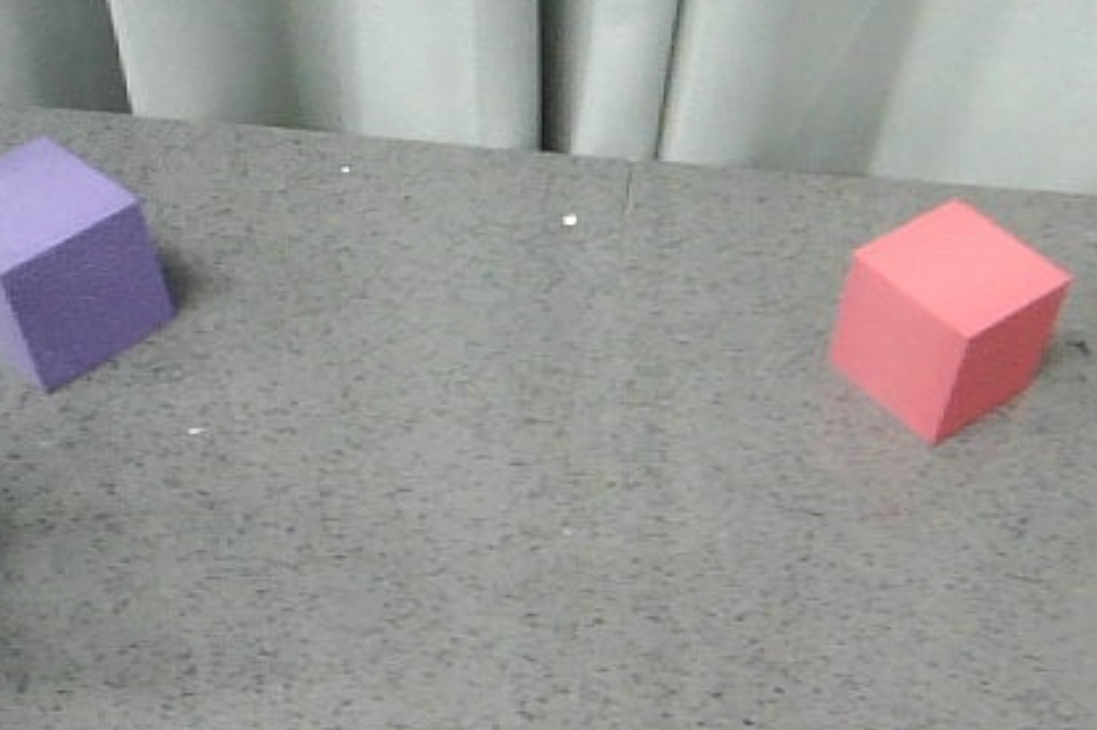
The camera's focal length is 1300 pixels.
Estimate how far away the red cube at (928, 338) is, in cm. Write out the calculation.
Actual span ≈ 8.2 cm
Edges: (884, 404), (1001, 231)
Span in the image = √((1001 − 884)² + (404 − 231)²) = 209 px
Depth = focal length × actual span / span in the image = 1300 × 8.2 / 209 = 51.0 cm
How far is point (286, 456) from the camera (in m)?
0.496
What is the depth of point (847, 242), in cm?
60.6
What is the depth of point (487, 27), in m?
0.593
